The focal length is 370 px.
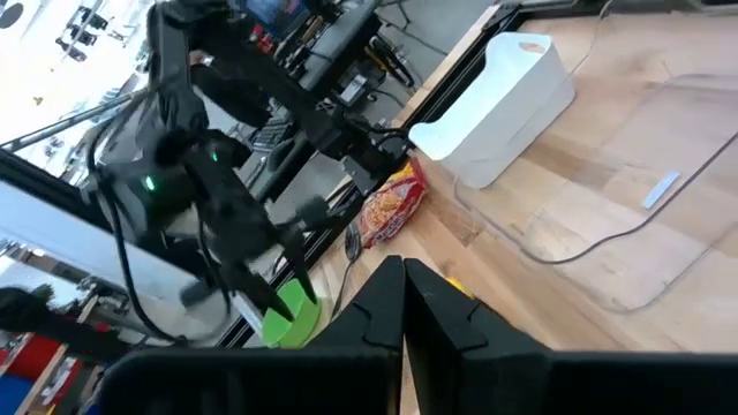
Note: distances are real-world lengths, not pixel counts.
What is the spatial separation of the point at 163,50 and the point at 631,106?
0.533 metres

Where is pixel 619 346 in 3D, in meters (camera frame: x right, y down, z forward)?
(0.192, 0.105, 0.285)

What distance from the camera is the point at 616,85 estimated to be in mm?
427

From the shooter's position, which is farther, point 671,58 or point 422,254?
point 422,254

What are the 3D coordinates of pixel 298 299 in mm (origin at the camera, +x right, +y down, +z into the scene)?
(-124, 155, 650)

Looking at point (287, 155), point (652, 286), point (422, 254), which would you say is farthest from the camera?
point (287, 155)

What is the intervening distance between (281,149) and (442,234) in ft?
2.730

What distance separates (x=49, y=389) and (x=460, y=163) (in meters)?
3.020

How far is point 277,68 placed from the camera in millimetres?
602

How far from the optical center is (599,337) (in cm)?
29.9

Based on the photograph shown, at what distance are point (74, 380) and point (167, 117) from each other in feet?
9.488

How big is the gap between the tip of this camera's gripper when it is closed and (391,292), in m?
0.030

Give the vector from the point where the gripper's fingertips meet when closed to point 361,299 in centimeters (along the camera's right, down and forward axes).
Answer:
(-1.2, 0.0, -3.3)

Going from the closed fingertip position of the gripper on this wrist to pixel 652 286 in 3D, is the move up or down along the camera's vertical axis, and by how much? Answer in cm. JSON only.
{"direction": "down", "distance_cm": 4.1}

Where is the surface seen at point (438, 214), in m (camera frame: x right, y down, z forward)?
(0.101, 0.007, 0.545)

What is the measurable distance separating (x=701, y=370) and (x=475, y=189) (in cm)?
49.5

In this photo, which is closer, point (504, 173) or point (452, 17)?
point (504, 173)

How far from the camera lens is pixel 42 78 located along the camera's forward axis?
348.4 centimetres

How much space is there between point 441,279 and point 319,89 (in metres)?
1.098

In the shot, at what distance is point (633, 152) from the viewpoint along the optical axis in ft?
1.198

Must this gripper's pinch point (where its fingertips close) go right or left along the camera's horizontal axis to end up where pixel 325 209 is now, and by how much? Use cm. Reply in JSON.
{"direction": "left", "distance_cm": 5.9}

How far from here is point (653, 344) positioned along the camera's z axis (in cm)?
27.0

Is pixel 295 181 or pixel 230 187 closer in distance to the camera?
pixel 230 187

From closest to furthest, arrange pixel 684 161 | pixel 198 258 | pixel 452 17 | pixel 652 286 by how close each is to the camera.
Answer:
pixel 652 286 < pixel 684 161 < pixel 198 258 < pixel 452 17

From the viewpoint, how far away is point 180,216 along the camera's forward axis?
357 mm

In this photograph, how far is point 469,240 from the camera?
0.468 metres

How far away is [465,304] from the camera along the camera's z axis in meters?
0.073
